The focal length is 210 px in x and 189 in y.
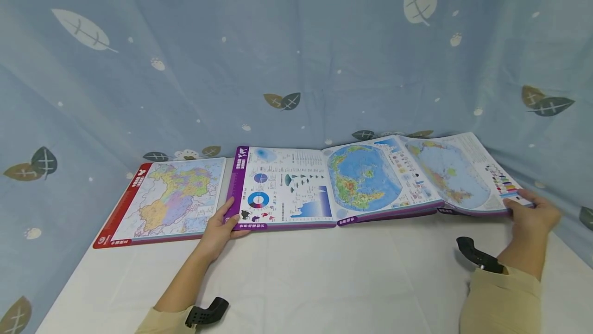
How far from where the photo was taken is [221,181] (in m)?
0.591

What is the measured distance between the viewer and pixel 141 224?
503 mm

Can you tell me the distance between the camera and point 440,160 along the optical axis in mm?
583

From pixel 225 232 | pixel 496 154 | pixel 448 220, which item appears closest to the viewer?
pixel 225 232

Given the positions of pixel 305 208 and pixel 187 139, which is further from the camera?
pixel 187 139

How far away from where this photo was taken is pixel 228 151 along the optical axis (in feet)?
2.152

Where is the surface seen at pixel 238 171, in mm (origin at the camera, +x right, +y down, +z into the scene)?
(-161, 14, 573)

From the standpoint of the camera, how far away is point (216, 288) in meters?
0.400

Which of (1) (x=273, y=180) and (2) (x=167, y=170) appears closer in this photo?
(1) (x=273, y=180)

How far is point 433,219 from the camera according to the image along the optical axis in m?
0.482

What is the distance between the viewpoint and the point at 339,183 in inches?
21.85

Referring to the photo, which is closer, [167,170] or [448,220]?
[448,220]

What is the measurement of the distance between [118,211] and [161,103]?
31.7 cm

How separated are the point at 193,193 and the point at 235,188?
126 millimetres

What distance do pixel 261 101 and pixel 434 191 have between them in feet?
1.484

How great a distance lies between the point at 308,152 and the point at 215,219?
34.2 cm

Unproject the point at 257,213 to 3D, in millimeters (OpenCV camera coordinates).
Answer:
(-97, 119, 499)

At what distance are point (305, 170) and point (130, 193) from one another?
0.476m

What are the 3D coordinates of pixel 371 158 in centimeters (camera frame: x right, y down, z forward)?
(19.8, -2.6, 58.6)

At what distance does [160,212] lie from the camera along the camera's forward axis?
0.525 meters

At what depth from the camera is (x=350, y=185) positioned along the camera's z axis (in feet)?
1.757

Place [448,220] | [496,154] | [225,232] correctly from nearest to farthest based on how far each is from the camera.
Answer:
[225,232]
[448,220]
[496,154]

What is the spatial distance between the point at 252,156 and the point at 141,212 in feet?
1.032
